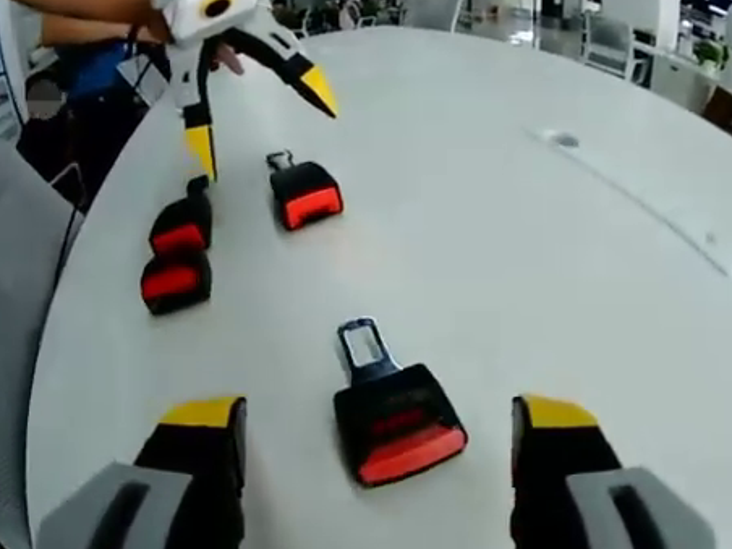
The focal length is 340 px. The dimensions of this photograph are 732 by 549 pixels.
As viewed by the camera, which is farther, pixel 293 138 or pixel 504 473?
pixel 293 138

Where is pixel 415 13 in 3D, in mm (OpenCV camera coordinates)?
(249, -1283, 1320)

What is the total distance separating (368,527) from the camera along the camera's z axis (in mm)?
121

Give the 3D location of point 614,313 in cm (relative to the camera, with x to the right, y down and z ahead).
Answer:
(16.1, 2.8, 17.8)

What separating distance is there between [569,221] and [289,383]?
242 millimetres

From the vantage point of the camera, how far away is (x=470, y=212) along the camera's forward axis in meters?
0.261

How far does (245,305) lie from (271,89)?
0.578 meters

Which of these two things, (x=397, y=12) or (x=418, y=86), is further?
(x=397, y=12)

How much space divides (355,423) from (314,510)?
0.051m

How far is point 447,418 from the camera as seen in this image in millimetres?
126

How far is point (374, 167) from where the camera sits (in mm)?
327

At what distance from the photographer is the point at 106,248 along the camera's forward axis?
28.8 cm

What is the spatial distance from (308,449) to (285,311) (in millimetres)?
90

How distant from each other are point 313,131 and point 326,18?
229.73 inches

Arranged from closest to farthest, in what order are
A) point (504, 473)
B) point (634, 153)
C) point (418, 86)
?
point (504, 473)
point (634, 153)
point (418, 86)

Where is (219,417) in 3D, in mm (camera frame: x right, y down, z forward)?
(-44, 44, 91)

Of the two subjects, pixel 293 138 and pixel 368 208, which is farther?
pixel 293 138

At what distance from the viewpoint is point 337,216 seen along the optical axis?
275mm

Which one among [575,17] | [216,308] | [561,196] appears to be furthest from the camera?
[575,17]

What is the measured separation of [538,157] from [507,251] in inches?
6.42

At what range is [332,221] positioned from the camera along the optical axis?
27.2 cm

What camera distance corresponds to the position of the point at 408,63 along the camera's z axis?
2.183ft

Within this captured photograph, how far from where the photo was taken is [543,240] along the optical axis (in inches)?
9.11
